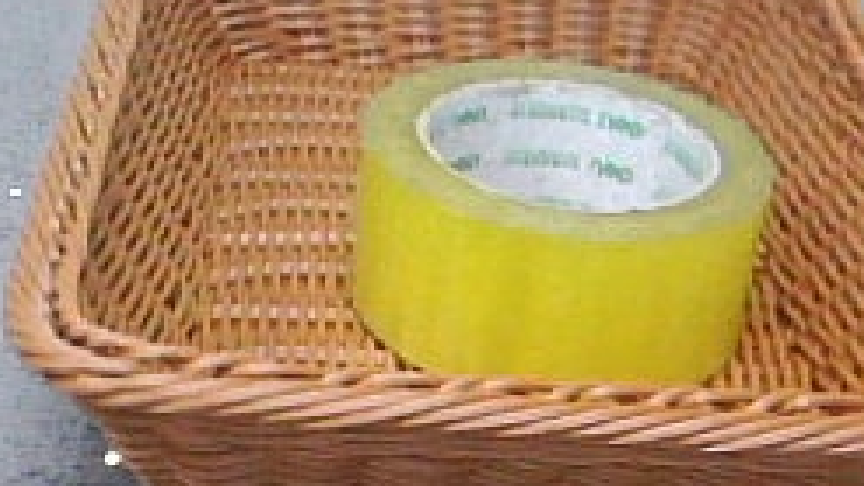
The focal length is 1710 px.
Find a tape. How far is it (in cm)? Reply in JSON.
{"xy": [557, 211], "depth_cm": 42.2}
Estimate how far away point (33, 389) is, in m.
0.45
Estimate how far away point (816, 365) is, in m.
0.47
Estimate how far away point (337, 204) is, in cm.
53.0
